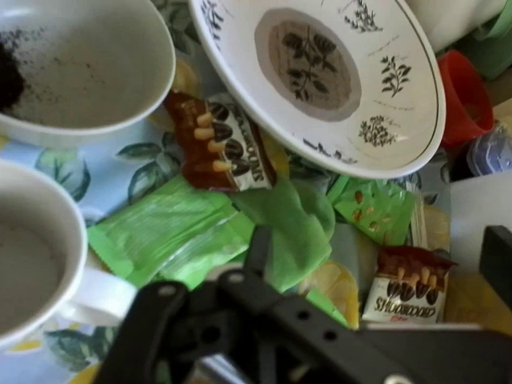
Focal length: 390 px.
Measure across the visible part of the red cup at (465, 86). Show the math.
True size ≈ 12.2 cm
Edge pixels: (464, 56), (468, 140)
Size in the image = √((468 - 464)² + (140 - 56)²) = 84 px
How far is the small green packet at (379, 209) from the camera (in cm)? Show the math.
True size ≈ 9.3 cm
Edge pixels: (334, 184), (408, 225)
Size in the image = √((408 - 334)² + (225 - 184)²) = 85 px
Distance from the camera = focal length × true size / size in the image = 390 × 9.3 / 85 = 42.7 cm
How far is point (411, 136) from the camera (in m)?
0.455
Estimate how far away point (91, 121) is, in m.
0.289
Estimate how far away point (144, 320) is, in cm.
9.5
